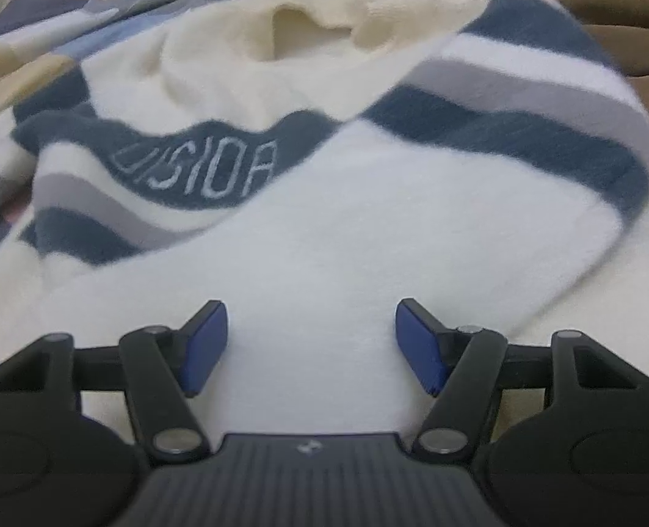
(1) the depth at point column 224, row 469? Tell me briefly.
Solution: The depth of point column 224, row 469 is 5.5 centimetres.
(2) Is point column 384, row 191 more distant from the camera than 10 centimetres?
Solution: yes
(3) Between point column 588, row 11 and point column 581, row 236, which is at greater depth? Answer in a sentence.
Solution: When point column 588, row 11 and point column 581, row 236 are compared by camera distance, the farther is point column 588, row 11.
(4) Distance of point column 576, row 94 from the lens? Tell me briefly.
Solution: Point column 576, row 94 is at a depth of 20.2 centimetres.
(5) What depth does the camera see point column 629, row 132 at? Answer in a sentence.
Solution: From the viewpoint of this photo, point column 629, row 132 is 17.9 centimetres away.
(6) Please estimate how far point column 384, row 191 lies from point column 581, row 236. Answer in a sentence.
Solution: distance from point column 384, row 191 to point column 581, row 236 is roughly 9.4 centimetres
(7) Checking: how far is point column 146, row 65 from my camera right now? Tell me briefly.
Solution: The depth of point column 146, row 65 is 40.1 centimetres.
